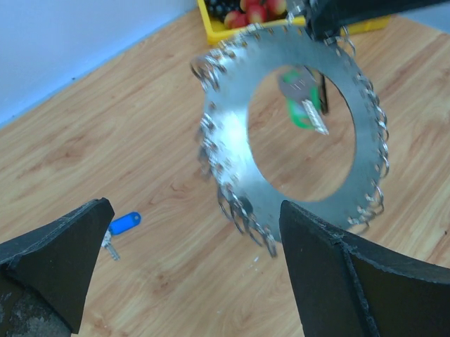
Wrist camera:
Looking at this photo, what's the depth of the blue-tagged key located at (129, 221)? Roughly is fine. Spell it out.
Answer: forty-four centimetres
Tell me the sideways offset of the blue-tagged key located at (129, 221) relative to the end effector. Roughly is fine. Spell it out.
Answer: nine centimetres left
